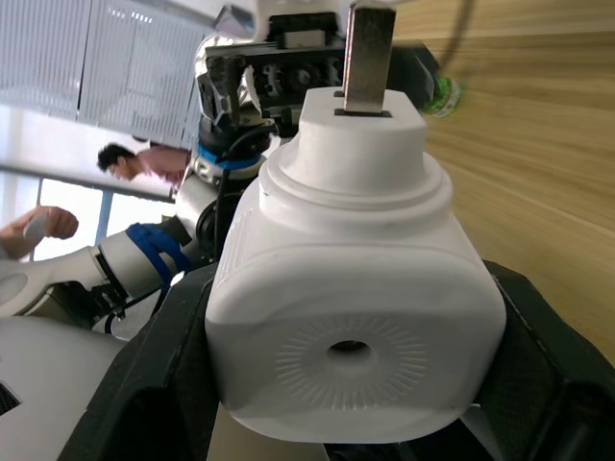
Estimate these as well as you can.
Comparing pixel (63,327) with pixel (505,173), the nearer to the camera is pixel (63,327).
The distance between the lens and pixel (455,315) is 6.6 cm.
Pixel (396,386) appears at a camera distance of 7.7 cm.
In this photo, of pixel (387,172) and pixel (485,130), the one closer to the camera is pixel (387,172).
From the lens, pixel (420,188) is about 6.7 cm away.
